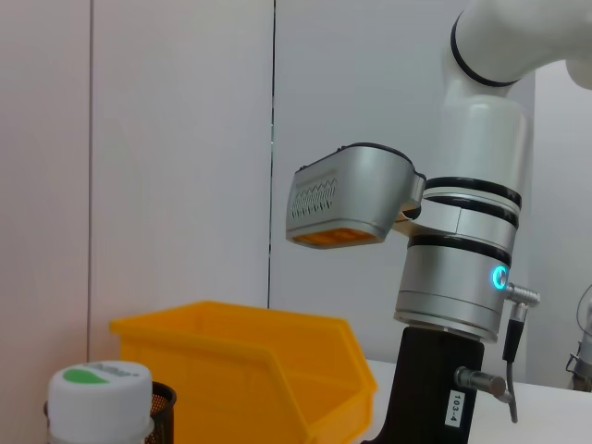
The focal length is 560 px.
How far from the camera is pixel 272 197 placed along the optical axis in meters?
0.956

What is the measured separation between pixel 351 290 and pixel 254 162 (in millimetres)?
259

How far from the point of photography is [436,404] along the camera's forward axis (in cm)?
35.1

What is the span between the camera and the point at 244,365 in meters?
0.461

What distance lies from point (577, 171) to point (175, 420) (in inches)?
81.26

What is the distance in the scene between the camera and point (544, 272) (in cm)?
220.9

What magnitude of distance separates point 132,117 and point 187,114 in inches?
4.17

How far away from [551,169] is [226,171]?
69.53 inches

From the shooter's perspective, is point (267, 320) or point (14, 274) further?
point (267, 320)

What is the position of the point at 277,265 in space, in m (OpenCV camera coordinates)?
(-0.021, 0.069, 0.957)

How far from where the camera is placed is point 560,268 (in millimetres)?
2184

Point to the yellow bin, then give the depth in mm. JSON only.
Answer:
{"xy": [251, 362], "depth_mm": 457}

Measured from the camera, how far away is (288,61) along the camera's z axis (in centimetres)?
94.5

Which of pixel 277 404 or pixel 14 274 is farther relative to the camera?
pixel 14 274

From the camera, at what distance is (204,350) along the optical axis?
48.0cm

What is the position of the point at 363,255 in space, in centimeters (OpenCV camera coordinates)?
(11.8, 5.0, 89.8)

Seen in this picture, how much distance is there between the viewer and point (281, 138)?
95.0 cm

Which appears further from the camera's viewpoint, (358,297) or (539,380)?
(539,380)
